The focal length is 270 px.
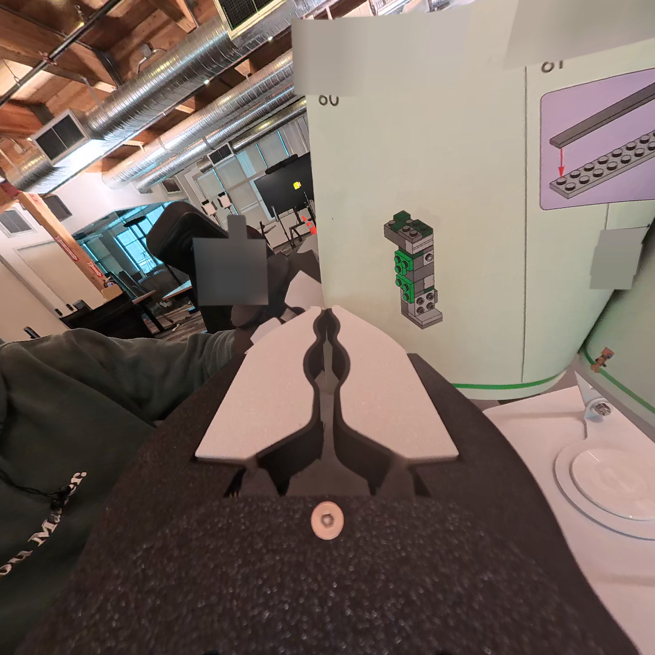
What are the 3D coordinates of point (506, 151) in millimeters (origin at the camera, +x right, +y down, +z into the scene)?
(73, -72, 112)

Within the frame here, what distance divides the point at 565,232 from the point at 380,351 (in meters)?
0.095

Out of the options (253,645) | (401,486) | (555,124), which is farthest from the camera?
(555,124)

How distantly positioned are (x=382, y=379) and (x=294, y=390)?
27mm

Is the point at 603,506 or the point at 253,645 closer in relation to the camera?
the point at 253,645

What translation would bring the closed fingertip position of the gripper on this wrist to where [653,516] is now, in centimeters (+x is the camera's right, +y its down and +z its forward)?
(25.4, 15.6, 7.0)

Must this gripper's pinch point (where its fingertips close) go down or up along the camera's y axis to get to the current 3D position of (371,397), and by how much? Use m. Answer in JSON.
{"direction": "down", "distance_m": 0.029}

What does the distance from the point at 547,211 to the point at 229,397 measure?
142mm

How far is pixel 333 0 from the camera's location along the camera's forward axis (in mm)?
2927

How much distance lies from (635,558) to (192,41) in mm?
4369

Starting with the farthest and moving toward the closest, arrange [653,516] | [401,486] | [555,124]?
1. [653,516]
2. [555,124]
3. [401,486]

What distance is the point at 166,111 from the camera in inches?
142.78

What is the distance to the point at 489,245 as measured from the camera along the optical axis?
123 mm

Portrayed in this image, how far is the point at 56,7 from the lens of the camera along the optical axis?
2.618m

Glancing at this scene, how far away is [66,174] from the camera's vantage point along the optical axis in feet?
12.507

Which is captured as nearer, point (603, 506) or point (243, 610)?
point (243, 610)

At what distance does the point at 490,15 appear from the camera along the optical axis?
0.338 ft

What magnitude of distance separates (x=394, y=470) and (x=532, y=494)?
2.8cm

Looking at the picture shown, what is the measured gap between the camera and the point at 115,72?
134.70 inches

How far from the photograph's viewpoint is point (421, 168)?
0.119m

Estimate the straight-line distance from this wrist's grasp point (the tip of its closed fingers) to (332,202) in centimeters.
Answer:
5.2

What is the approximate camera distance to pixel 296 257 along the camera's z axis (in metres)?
0.219

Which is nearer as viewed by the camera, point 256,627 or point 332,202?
point 256,627

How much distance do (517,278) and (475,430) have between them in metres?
0.086

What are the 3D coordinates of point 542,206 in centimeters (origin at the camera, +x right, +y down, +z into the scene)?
(8.9, -5.0, 11.4)

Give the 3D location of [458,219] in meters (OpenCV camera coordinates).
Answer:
(0.059, -0.048, 0.123)

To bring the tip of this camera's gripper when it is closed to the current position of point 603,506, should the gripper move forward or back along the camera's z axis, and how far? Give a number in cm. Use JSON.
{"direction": "forward", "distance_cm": 8.7}
